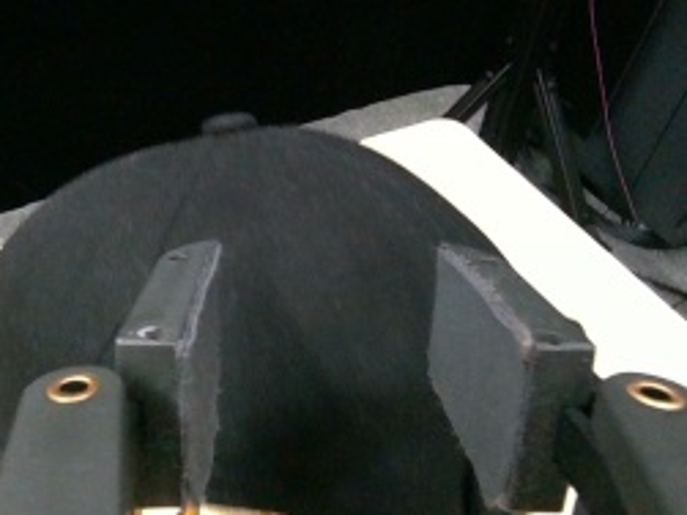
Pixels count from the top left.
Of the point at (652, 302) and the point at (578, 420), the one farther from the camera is the point at (652, 302).
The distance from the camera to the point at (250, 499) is 5.1 in.
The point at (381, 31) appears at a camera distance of 48.0 in.
